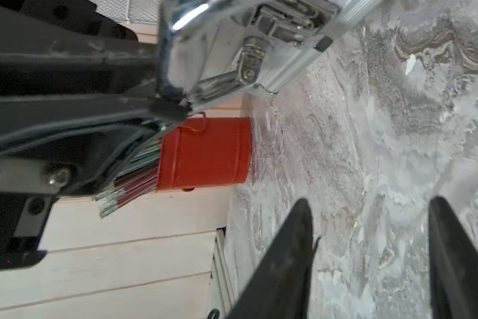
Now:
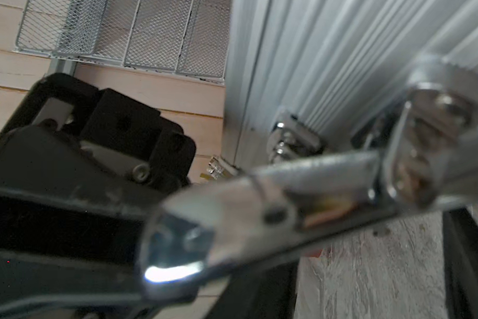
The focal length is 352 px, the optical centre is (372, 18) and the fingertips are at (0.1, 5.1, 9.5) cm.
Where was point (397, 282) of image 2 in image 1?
[310, 170]
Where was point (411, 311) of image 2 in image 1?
[322, 188]
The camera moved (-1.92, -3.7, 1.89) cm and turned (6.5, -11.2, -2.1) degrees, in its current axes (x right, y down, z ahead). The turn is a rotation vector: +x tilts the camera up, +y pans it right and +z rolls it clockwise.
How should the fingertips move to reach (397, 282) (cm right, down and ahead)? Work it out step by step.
Same point in image 1: (310, 170)
Lens distortion: small, but non-square pixels can throw off triangulation
Depth by eye ~ 28.5 cm
Right of the camera ~ 2.0 cm
Down from the camera ~ 20.0 cm
From the fingertips = (right, down, depth) - fingertips = (2.0, 20.0, 28.5) - (0.1, 5.1, 9.5) = (1.9, 14.9, 19.0) cm
Between the fingers? no
